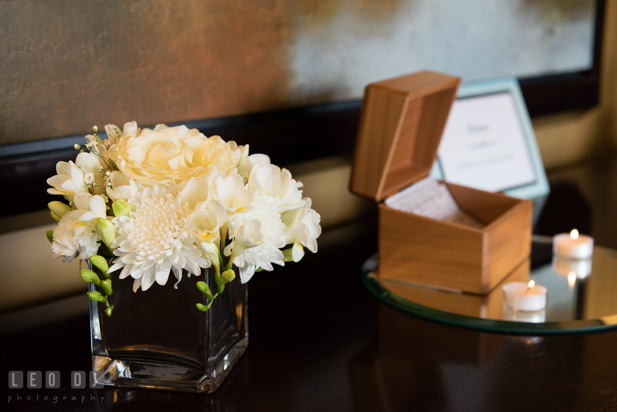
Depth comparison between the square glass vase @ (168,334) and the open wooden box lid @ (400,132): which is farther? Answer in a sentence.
Looking at the square glass vase @ (168,334) and the open wooden box lid @ (400,132), the one further back is the open wooden box lid.
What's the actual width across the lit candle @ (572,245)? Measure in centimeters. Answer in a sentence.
The width across the lit candle @ (572,245) works out to 4.0 cm.
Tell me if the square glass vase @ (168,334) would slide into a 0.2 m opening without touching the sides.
Yes.
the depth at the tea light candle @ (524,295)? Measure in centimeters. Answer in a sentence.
From the lens, the tea light candle @ (524,295) is about 75.5 cm away.
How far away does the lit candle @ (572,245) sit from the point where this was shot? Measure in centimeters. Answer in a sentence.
The distance between the lens and the lit candle @ (572,245) is 87.4 cm.
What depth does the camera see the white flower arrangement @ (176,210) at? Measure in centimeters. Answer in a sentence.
Measured from the camera, the white flower arrangement @ (176,210) is 59.6 cm away.
